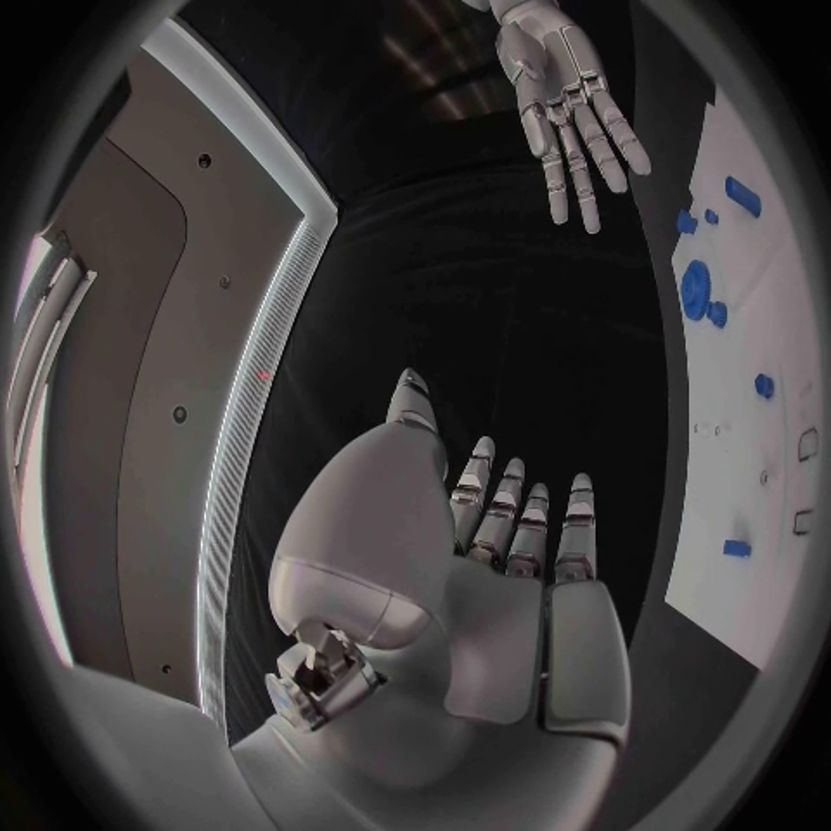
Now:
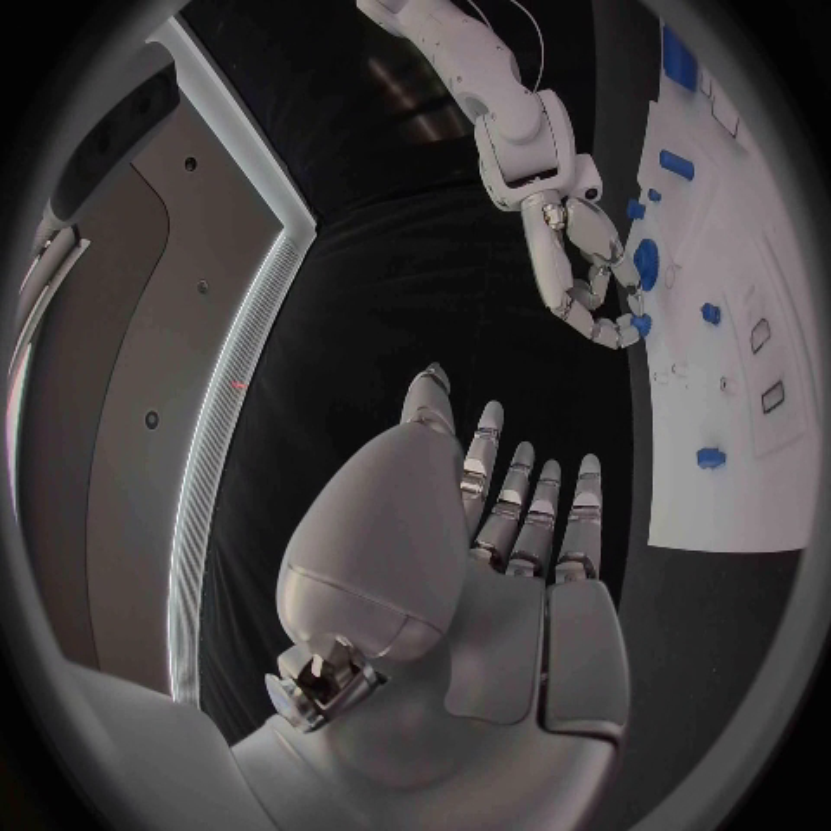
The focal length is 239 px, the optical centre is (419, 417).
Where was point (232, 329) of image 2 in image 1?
[256, 322]
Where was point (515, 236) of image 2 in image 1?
[545, 226]
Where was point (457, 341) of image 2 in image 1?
[484, 344]
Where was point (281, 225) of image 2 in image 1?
[301, 214]
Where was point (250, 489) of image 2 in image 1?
[276, 480]
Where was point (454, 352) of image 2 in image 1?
[480, 355]
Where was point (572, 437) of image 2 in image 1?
[600, 459]
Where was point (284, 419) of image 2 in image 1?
[309, 414]
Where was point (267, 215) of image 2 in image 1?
[286, 204]
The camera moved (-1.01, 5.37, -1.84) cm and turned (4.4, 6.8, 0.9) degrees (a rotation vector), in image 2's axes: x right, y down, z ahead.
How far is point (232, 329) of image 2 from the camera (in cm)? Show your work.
Match in image 1: (256, 322)
Lens distortion: too large to triangulate
Depth ~ 95.4 cm
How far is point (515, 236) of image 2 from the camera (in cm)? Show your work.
Match in image 1: (545, 226)
Lens distortion: too large to triangulate
Depth ~ 60.1 cm
